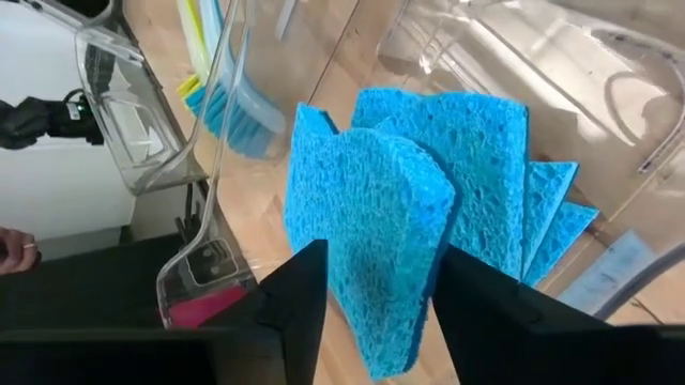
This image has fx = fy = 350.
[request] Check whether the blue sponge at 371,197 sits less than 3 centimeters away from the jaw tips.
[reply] yes
